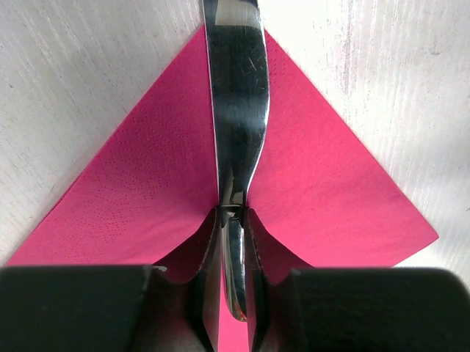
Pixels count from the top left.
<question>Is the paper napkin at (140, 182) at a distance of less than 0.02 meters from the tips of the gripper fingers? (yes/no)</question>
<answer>no</answer>
